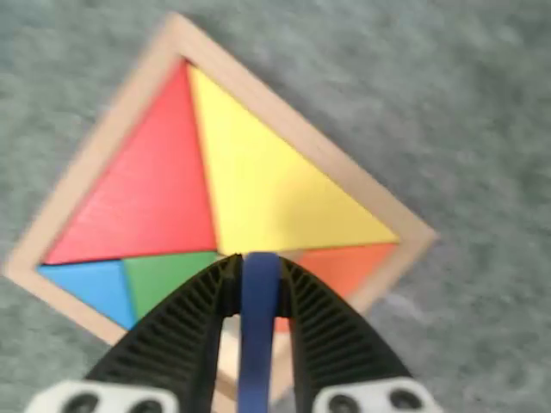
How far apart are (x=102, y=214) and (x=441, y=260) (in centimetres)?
14.1

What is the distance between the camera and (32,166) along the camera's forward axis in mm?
156

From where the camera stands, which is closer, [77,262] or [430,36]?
[430,36]

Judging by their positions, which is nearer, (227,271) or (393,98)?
(227,271)

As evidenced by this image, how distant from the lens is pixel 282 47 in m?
0.14

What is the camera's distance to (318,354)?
8.9 centimetres

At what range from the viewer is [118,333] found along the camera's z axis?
0.17 metres

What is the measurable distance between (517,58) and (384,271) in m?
0.09

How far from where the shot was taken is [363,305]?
0.17 m

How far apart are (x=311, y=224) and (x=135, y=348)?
0.280ft

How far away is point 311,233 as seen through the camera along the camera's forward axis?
0.16 meters

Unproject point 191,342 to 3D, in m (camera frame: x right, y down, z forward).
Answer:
(-0.018, 0.032, 0.090)

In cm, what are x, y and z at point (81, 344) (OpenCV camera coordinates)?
(-8.6, 6.5, 17.8)

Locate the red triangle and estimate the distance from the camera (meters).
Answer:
(146, 189), 0.153 meters

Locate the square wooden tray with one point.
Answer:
(99, 155)

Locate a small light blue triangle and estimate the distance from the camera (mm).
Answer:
[87, 284], 164 mm

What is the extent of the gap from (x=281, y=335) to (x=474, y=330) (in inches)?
3.39

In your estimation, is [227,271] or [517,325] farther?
[517,325]

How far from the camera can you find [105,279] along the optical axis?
163 millimetres

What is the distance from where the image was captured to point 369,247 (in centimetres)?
15.7
